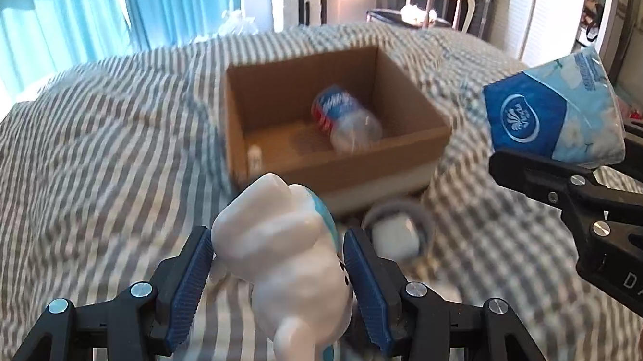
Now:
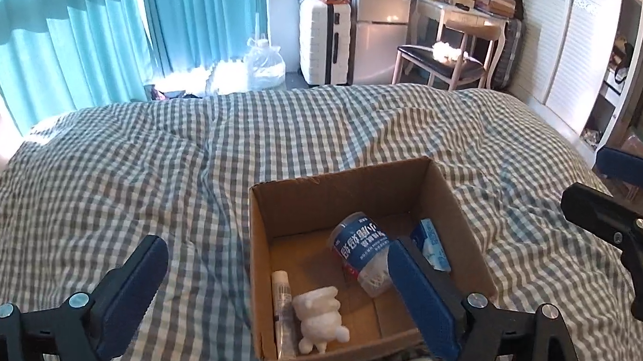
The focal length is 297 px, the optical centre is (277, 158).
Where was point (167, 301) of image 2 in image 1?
[149, 173]
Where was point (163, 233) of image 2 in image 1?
[148, 131]
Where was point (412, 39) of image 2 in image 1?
[382, 6]
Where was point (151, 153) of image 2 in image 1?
[138, 82]
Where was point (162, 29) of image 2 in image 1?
[139, 9]
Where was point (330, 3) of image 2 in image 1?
out of view
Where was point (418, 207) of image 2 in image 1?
[376, 93]
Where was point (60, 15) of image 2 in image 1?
out of view
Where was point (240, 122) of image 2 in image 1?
[217, 54]
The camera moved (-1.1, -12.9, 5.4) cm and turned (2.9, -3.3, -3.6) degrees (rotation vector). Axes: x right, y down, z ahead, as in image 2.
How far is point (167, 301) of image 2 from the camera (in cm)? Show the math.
Match in image 1: (149, 173)
Lens distortion: too large to triangulate
Depth by eye ~ 27.7 cm
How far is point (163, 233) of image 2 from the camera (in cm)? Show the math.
Match in image 1: (148, 131)
Lens distortion: too large to triangulate
Depth by eye ~ 36.0 cm
